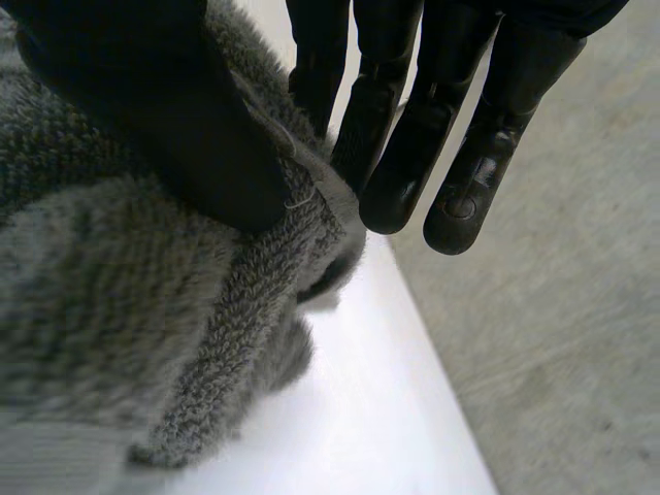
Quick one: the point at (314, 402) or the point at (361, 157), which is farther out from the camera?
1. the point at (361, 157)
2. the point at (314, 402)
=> 2
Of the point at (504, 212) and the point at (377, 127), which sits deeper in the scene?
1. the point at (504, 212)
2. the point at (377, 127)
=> 1
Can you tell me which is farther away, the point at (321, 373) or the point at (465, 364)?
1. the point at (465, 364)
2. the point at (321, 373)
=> 1
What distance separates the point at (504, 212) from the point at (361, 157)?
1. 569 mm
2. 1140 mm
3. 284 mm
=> 1
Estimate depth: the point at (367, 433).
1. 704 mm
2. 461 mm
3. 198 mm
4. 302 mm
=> 4
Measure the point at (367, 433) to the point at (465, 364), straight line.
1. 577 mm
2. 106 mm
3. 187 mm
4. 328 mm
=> 4
